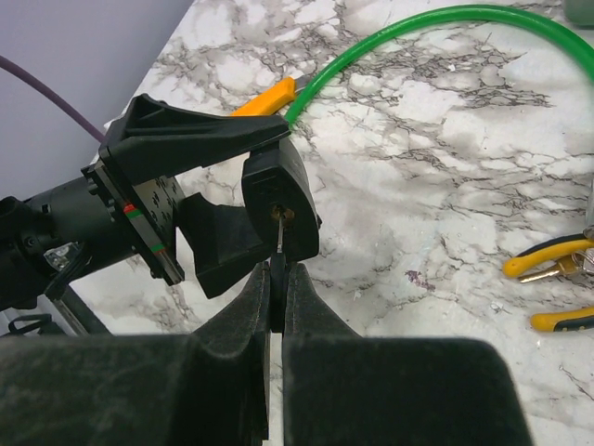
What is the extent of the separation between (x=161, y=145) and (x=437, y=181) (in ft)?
0.729

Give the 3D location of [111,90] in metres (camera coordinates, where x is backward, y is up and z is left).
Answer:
(-0.594, 0.222, 0.310)

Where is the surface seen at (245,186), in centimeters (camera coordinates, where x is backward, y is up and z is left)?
(-16.1, 1.7, 2.4)

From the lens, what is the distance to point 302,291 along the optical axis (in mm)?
110

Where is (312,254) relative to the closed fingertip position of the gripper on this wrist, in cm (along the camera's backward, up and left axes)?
(-3.7, 0.5, -1.2)

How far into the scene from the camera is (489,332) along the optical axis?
0.810 ft

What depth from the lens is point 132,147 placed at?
16.2 cm

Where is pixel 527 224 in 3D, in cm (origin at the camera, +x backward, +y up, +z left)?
(-25.9, 0.1, -16.4)

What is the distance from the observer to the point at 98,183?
0.565ft

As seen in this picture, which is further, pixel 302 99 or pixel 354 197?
pixel 302 99

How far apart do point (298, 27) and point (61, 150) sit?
41.6 centimetres

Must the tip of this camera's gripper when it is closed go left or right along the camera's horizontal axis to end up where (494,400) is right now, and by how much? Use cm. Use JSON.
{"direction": "right", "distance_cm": 2.3}

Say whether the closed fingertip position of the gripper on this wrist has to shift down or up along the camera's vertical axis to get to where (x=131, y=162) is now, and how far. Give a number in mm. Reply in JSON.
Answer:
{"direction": "up", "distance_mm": 48}

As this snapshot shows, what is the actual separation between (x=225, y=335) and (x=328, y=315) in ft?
0.088

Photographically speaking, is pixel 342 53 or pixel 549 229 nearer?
pixel 549 229

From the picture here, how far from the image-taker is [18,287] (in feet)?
0.667

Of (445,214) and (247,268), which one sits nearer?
(247,268)

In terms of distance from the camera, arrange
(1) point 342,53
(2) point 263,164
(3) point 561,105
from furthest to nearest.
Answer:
(1) point 342,53 → (3) point 561,105 → (2) point 263,164

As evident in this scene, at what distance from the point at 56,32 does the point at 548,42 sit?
608 millimetres

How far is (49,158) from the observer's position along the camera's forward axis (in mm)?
563

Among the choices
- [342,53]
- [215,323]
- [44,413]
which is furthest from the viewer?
[342,53]

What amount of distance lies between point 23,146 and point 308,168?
1.487ft

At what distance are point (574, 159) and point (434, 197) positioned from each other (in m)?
0.099

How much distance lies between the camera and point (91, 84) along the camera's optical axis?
0.569 m

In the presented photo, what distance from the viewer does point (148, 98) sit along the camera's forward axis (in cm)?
22.8

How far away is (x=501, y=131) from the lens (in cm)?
29.0

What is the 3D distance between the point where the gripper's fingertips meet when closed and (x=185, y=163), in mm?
73
